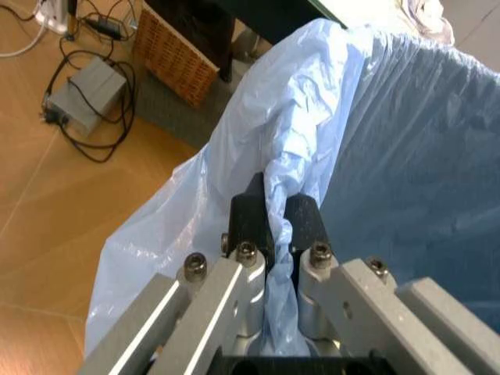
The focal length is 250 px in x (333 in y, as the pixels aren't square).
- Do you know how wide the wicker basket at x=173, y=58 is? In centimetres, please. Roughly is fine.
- 17 cm
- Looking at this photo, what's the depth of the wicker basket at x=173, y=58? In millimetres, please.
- 889 mm
